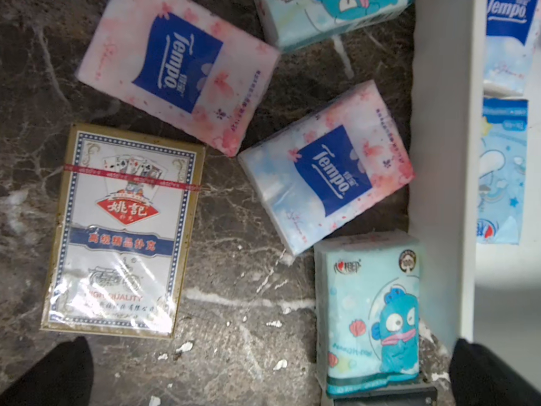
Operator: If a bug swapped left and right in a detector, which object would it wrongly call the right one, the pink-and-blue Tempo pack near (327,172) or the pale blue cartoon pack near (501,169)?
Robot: the pink-and-blue Tempo pack
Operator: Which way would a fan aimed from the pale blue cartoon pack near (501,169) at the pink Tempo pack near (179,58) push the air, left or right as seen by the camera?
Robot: left
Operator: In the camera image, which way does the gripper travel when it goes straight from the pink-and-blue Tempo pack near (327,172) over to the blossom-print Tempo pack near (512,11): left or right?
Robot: right
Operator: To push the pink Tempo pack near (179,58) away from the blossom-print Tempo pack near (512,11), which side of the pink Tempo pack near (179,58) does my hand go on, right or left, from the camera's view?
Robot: right
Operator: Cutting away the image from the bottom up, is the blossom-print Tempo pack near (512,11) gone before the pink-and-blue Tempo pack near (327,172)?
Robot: no
